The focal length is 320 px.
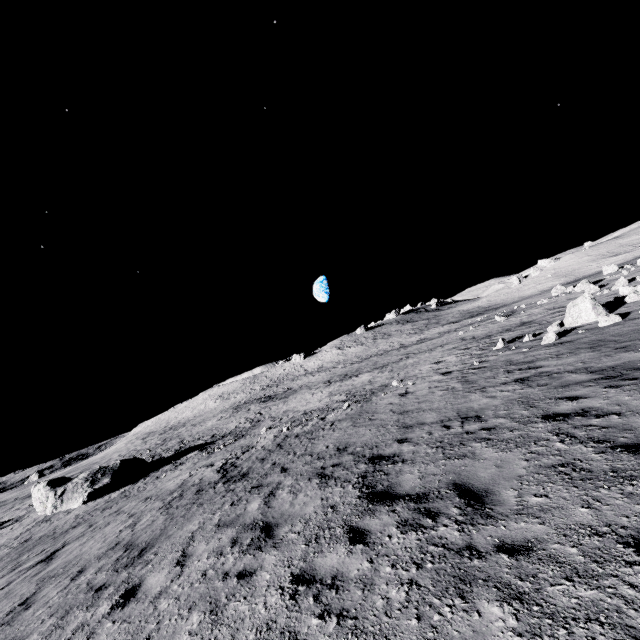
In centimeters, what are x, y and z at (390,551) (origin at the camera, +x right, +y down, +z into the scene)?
(98, 322, 445)

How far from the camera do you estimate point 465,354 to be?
2088 cm

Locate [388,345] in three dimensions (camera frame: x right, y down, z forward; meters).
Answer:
(13.77, 5.12, 64.31)

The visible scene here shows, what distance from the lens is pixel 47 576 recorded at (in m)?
9.07

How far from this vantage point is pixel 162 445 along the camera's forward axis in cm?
4150

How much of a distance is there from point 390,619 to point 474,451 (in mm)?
4003

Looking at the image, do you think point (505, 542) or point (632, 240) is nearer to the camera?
point (505, 542)

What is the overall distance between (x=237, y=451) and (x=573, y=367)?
16.2m

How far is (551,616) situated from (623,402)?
5179 mm

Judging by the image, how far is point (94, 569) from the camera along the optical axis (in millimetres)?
8180

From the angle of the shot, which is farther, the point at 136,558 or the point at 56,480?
the point at 56,480

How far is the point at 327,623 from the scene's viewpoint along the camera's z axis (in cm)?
363

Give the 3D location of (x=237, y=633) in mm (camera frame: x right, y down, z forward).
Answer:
(-1033, 3926, 4008)

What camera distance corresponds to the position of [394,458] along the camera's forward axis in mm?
7820

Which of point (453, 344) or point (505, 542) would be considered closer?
point (505, 542)

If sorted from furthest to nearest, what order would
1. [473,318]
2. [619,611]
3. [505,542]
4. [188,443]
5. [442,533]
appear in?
[473,318] → [188,443] → [442,533] → [505,542] → [619,611]

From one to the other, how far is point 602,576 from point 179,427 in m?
67.4

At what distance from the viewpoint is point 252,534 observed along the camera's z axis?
6645 millimetres

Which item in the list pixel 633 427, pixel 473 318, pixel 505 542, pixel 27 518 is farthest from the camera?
pixel 473 318

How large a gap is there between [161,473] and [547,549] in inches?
976

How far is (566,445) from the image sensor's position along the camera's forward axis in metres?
5.41

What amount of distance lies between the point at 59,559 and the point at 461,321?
60.1 meters

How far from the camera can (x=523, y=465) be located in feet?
17.4
